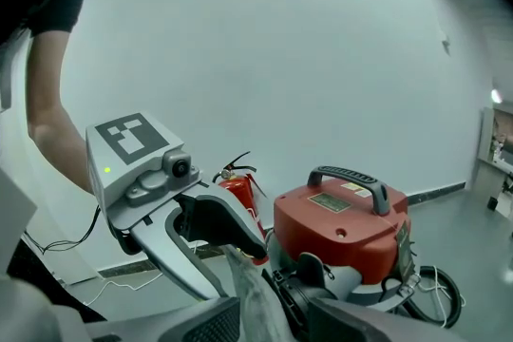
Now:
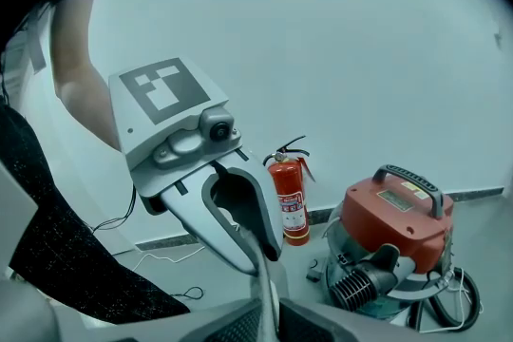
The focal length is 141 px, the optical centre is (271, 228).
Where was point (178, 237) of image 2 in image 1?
[138, 263]
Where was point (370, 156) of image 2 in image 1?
hidden
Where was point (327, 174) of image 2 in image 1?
[280, 189]
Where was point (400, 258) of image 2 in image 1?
[334, 269]
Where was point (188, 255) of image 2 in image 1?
[147, 282]
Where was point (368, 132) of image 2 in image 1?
[317, 144]
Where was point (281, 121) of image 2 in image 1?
[229, 139]
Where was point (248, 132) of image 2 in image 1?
[197, 151]
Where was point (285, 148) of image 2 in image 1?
[232, 165]
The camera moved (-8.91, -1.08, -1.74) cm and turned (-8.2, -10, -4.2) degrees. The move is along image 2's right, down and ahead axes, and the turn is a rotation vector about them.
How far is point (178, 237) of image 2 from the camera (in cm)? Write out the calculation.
Match in image 1: (138, 263)
Lens distortion: too large to triangulate
Estimated depth ≈ 89.3 cm
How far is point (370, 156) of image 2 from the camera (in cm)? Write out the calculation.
Match in image 1: hidden, so can't triangulate
Estimated depth ≈ 52.1 cm
